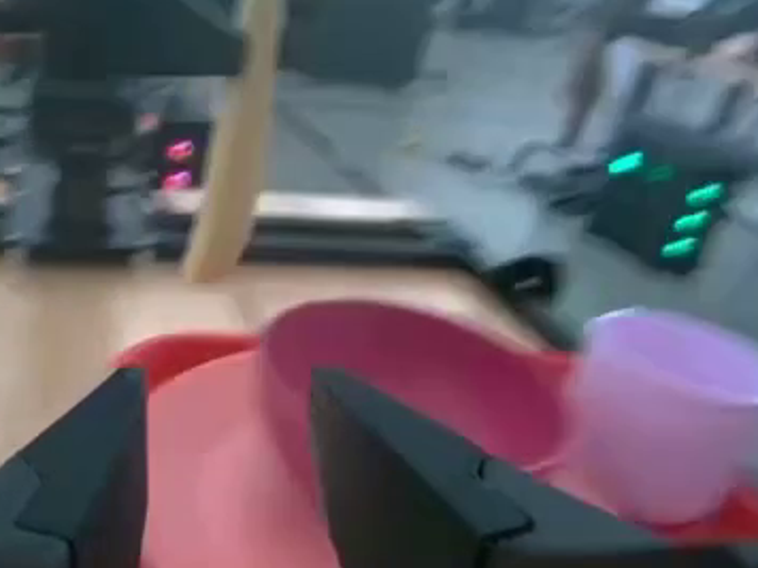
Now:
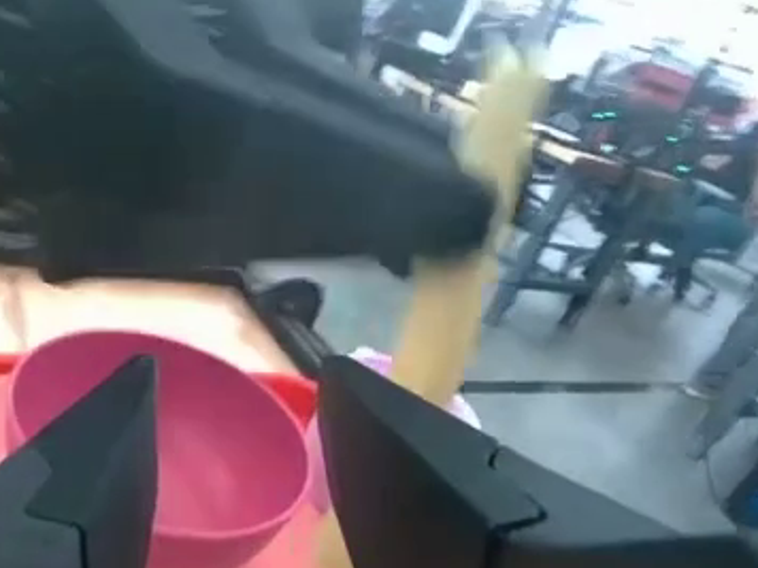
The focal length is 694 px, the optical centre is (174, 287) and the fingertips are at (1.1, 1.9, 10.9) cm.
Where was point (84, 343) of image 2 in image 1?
[322, 308]
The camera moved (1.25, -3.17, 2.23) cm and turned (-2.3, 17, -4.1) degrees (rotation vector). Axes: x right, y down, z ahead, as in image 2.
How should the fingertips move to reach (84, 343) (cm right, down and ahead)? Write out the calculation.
Same point in image 1: (322, 308)
Lens distortion: small
With the camera's turn undone = (322, 308) rotated by (2.3, -17, 4.1) degrees = (113, 283)
Shift in y = 283 - 343 = -60 px
Pixels from centre = 283 - 287 = -4 px
Depth = (focal length * move down - pixels from centre * move ahead) / shift = (694 * (-3.17) - (-4) * 2.23) / (-60) = (-2199.98 - (-8.92)) / (-60) = -2191.06 / (-60) = 36.5 cm
Right of the camera = (x - centre x) * depth / focal length = (84 - 174) * 36.5 / 694 = -4.7 cm
Down from the camera = (y - centre y) * depth / focal length = (343 - 287) * 36.5 / 694 = 2.9 cm
From the fingertips = (right, down, depth) - fingertips = (-4.7, 2.9, 36.5) - (1.1, 1.9, 10.9) = (-5.8, 1.0, 25.6) cm
Between the fingers? no
